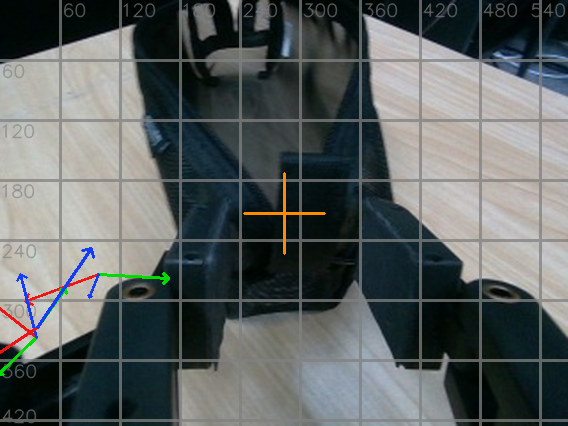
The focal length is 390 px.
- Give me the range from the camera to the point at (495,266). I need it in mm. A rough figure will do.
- The depth of the point at (495,266) is 187 mm.
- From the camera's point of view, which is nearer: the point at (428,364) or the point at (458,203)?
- Weighing the point at (428,364) against the point at (458,203) for camera distance, the nearer is the point at (428,364).
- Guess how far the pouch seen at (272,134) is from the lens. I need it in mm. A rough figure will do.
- The z-distance from the camera to the pouch seen at (272,134) is 233 mm.
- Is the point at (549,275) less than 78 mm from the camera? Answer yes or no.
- No.
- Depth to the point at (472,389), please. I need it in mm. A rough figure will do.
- The point at (472,389) has a depth from the camera of 67 mm.
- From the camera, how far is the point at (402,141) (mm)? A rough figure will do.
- The distance between the lens and the point at (402,141) is 247 mm.
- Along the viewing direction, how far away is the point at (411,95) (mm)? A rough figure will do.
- The camera is separated from the point at (411,95) by 286 mm.
